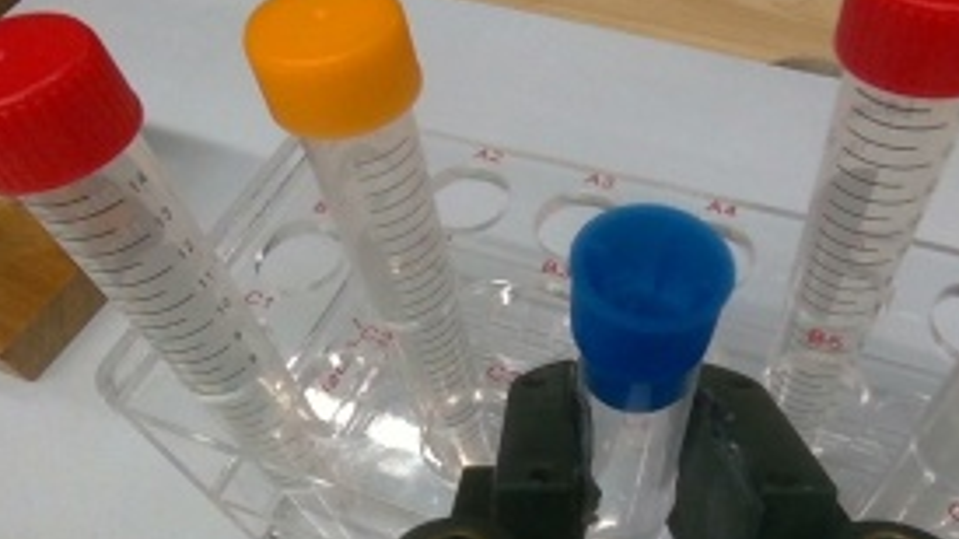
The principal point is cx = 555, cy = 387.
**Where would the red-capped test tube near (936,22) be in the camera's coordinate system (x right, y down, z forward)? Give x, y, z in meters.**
[0.041, -0.039, 0.081]

